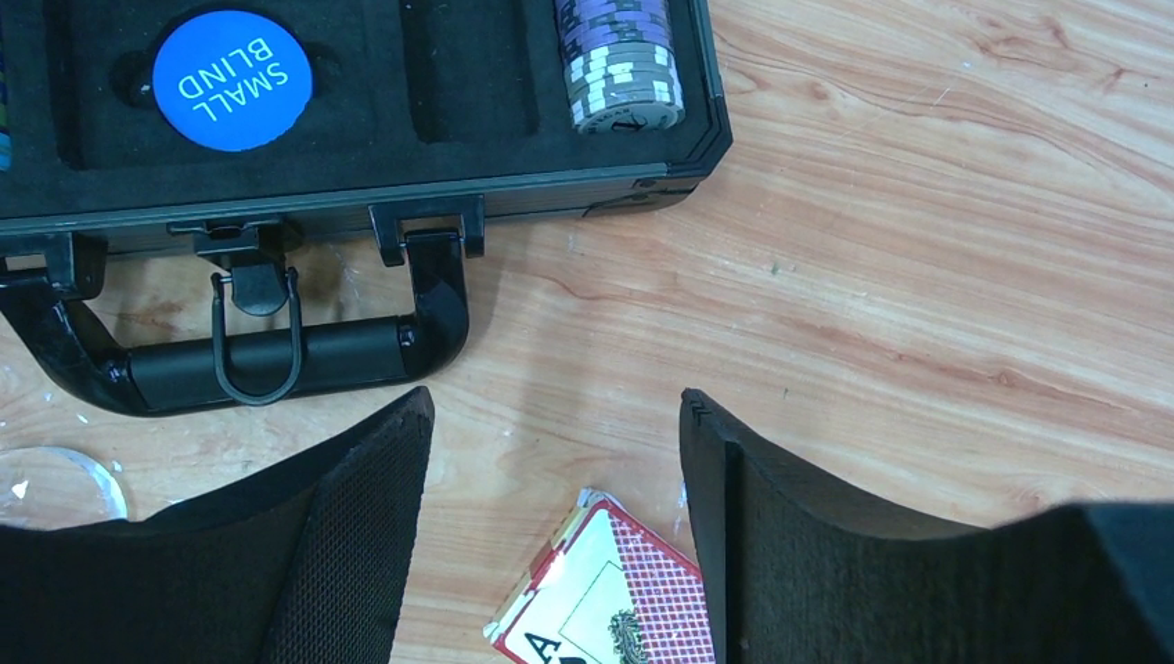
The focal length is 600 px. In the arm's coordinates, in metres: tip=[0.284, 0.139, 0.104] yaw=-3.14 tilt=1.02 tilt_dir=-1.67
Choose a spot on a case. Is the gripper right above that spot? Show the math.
Case: pixel (434, 145)
Going straight down, the gripper lands at: (530, 410)
Gap right in the image ≈ -0.037 m
Gap up in the image ≈ 0.084 m
Image right, in the arm's axes = (cos(yaw), sin(yaw)) = (cos(-3.14), sin(-3.14)) = (-1.000, -0.002)
Image up, in the arm's axes = (-sin(yaw), cos(yaw)) = (0.002, -1.000)
Move = gap right * image right + gap up * image up = -0.037 * (-1.000, -0.002) + 0.084 * (0.002, -1.000) = (0.037, -0.084) m
Goal = tip + move = (0.284, 0.139) + (0.037, -0.084) = (0.321, 0.055) m
Length of the move = sqrt(0.037^2 + (-0.084)^2) = 0.092 m
Lined up (within 0.02 m)? 0.092 >= 0.02, so no
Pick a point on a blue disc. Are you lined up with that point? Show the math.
Blue disc: pixel (234, 76)
Going straight down, the gripper lands at: (530, 410)
Gap right in the image ≈ -0.105 m
Gap up in the image ≈ 0.110 m
Image right, in the arm's axes = (cos(yaw), sin(yaw)) = (cos(-3.14), sin(-3.14)) = (-1.000, -0.002)
Image up, in the arm's axes = (-sin(yaw), cos(yaw)) = (0.002, -1.000)
Move = gap right * image right + gap up * image up = -0.105 * (-1.000, -0.002) + 0.110 * (0.002, -1.000) = (0.105, -0.110) m
Goal = tip + move = (0.284, 0.139) + (0.105, -0.110) = (0.389, 0.029) m
Length of the move = sqrt(0.105^2 + (-0.110)^2) = 0.152 m
Lined up (within 0.02 m)? 0.152 >= 0.02, so no
